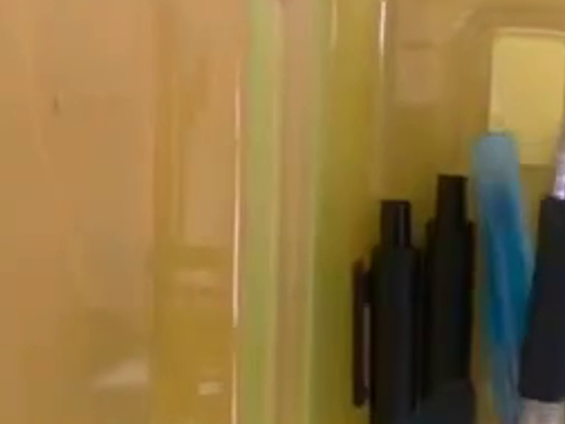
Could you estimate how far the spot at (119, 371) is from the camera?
15.3 cm.

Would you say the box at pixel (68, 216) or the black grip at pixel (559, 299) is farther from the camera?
The box.

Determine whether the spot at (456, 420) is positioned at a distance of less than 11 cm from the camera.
Yes.

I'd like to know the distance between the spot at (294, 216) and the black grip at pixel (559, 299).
5.9 cm.

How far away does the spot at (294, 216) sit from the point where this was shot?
14.7 cm.

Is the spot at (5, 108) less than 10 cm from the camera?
No.

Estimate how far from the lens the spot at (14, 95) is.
15.3 cm.

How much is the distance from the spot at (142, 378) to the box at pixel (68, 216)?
3.4 cm.

